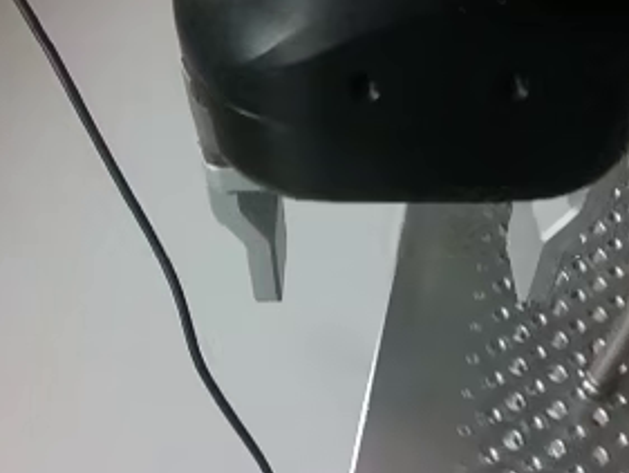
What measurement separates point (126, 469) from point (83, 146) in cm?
23.0

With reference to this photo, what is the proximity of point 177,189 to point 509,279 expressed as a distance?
0.699 feet

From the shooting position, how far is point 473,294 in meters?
0.38

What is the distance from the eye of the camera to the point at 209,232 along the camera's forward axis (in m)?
0.42

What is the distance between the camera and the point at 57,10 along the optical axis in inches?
22.30

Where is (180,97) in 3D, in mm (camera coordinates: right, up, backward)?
(-95, 98, -494)

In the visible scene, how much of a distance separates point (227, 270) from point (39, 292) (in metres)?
0.11

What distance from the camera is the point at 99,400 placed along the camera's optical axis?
355 millimetres

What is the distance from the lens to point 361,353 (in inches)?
14.15

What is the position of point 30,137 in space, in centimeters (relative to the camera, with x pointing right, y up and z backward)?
(-19.3, 6.7, -47.7)

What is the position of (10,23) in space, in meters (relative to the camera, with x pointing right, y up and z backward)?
(-0.240, 0.168, -0.559)

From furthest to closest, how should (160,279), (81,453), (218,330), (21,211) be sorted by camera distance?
(21,211) → (160,279) → (218,330) → (81,453)

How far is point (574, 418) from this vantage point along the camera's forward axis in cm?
32.8

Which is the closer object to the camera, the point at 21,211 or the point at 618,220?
the point at 618,220

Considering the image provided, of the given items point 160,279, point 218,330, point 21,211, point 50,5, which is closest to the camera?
point 218,330

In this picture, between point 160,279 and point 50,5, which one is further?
point 50,5

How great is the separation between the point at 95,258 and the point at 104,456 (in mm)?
123

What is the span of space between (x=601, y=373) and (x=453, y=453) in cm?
8.2

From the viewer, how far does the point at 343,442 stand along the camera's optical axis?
13.00 inches

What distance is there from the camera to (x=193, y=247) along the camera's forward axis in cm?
41.0

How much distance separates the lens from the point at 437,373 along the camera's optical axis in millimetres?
348

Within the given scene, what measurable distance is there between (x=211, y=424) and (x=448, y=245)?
16.8 cm

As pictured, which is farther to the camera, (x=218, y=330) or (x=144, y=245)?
(x=144, y=245)
